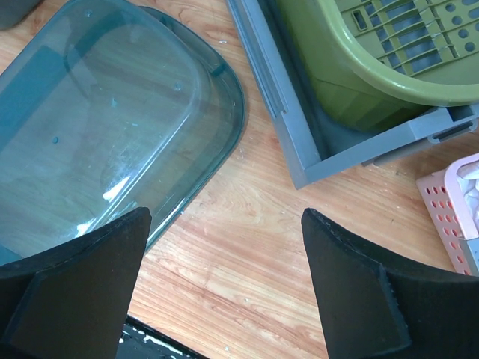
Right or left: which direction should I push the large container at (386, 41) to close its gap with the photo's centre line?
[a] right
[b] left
[b] left

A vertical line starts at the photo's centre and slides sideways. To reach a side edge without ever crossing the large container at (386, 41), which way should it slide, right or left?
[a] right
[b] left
[b] left

